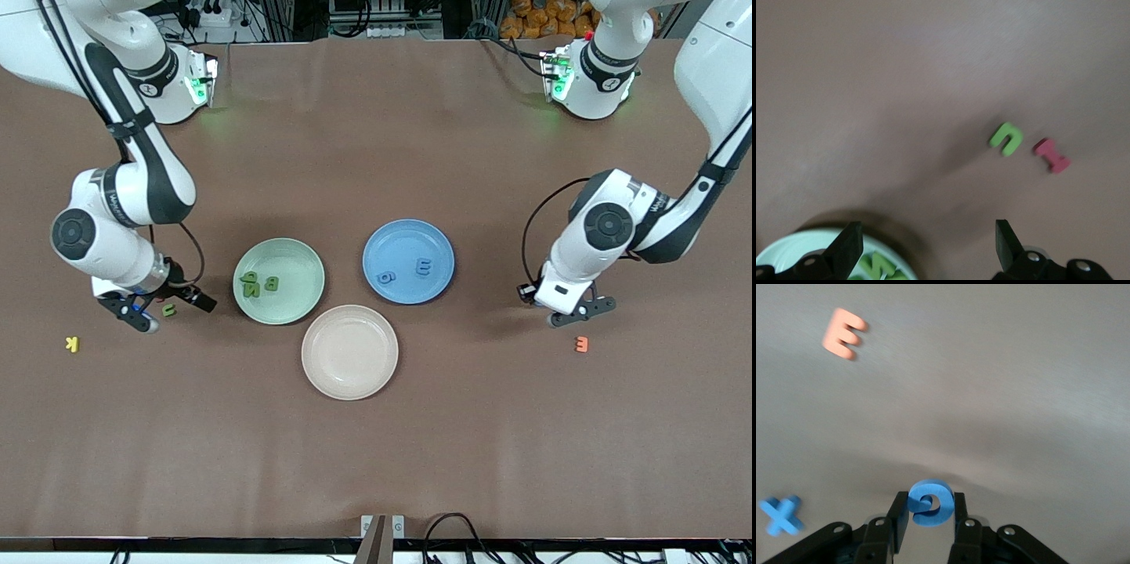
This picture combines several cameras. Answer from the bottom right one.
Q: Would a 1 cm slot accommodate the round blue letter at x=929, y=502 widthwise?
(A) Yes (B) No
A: (B)
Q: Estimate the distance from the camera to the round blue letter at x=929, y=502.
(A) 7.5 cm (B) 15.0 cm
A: (B)
